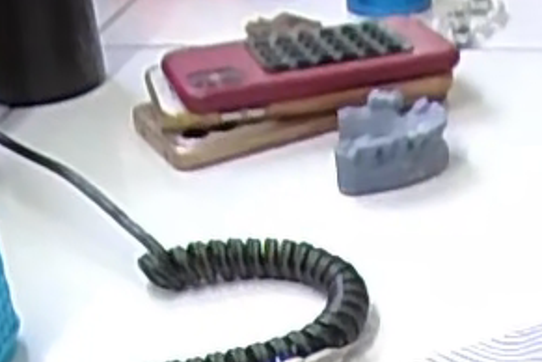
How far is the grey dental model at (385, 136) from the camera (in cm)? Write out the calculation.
Endpoints: (334, 147), (448, 147)
Actual span ≈ 5.6 cm
Span in the image = 448 - 334 = 114 px
Focal length ≈ 1060 px
Depth = focal length × actual span / span in the image = 1060 × 5.6 / 114 = 52.1 cm
